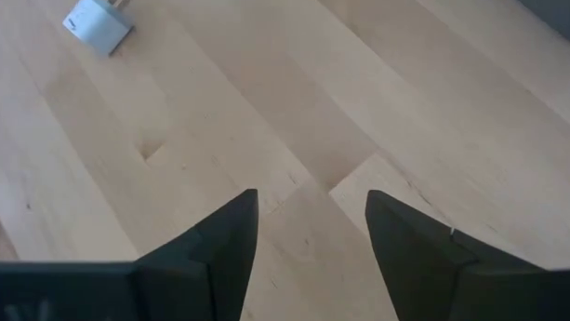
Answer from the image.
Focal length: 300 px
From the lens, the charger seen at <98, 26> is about 24cm away.
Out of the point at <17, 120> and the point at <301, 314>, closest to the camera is the point at <301, 314>.
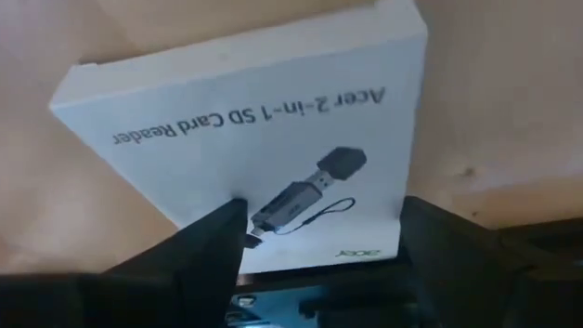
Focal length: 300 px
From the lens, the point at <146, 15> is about 6cm away.
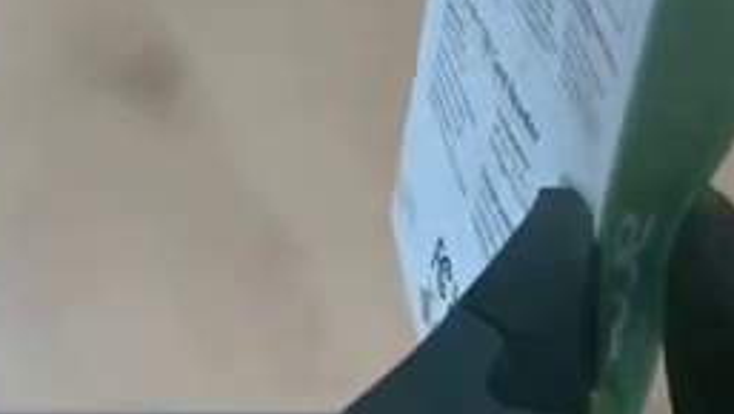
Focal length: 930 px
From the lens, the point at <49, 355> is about 37cm away.
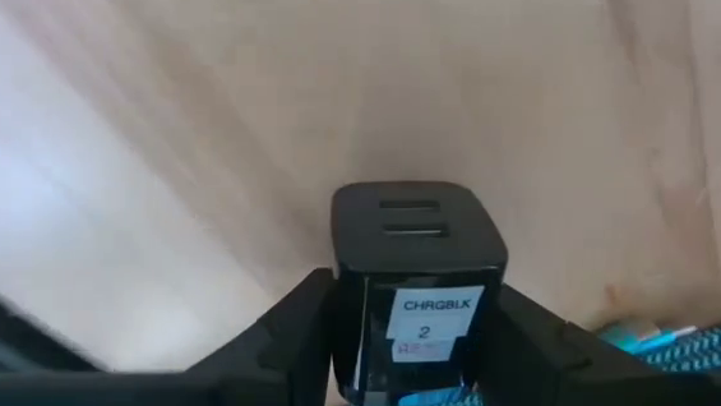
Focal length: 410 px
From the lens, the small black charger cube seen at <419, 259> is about 7cm away.
